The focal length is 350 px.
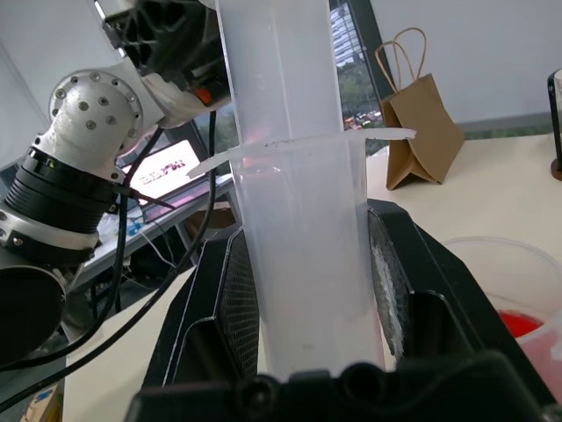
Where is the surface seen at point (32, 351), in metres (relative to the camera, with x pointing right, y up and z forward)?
(-0.170, -0.098, 0.239)

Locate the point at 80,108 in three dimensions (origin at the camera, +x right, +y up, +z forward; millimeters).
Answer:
(-123, 64, 216)

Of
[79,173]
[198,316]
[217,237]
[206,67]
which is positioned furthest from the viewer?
[79,173]

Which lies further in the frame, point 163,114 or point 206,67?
point 163,114

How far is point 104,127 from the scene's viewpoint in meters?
0.224

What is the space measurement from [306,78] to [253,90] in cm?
1.3

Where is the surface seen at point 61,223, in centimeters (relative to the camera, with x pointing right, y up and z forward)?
(-14.5, -0.8, 23.2)

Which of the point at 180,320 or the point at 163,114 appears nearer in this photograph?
the point at 180,320

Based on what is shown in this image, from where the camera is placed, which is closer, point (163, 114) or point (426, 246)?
point (426, 246)

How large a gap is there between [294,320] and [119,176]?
21.3 cm

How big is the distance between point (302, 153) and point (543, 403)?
0.060 m

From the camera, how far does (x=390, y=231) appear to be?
7.7 cm

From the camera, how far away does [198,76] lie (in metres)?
0.155

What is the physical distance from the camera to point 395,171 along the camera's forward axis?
580 mm

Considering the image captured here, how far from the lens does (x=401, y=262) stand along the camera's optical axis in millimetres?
67

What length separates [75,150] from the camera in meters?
0.221

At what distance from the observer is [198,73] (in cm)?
15.4

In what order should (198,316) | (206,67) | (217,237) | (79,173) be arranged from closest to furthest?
(198,316), (217,237), (206,67), (79,173)

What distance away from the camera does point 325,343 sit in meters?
0.093

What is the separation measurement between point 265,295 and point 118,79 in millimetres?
195

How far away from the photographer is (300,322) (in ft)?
0.303

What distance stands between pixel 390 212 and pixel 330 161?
0.020m
